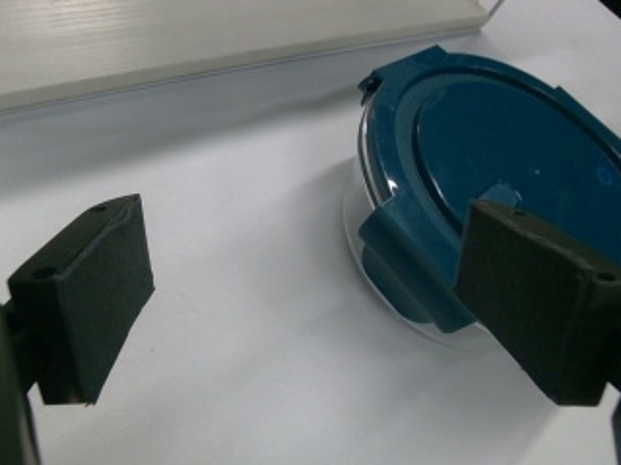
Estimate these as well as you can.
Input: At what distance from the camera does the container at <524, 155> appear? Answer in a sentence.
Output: Seen from the camera, the container at <524, 155> lies at a depth of 18.8 cm.
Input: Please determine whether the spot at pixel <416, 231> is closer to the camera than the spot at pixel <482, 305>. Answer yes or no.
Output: No.
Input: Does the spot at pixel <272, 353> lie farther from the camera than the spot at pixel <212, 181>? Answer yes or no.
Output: No.
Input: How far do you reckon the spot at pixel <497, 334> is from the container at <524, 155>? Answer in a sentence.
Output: A straight line from the spot at pixel <497, 334> to the container at <524, 155> would be 11.9 cm long.
